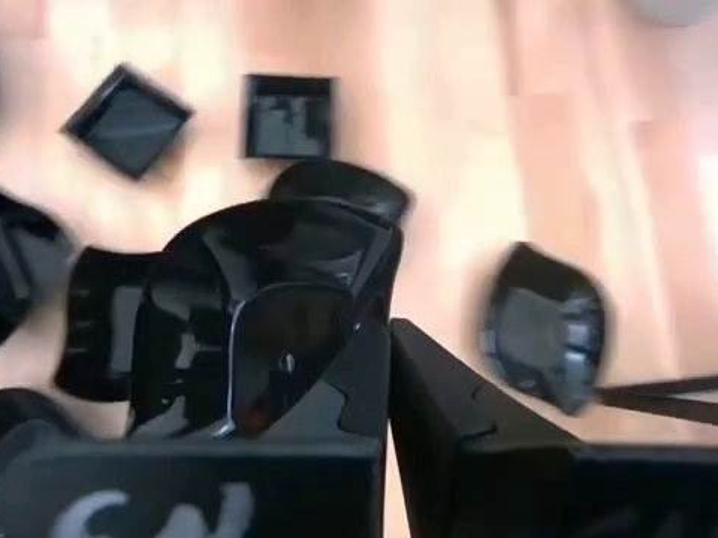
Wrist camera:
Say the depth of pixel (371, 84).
The distance between the lens and pixel (371, 84) is 14.1 inches.

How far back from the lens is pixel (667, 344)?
The distance from the camera to pixel (667, 344) is 13.7 inches.

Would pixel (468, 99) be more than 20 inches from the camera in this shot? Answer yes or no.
no

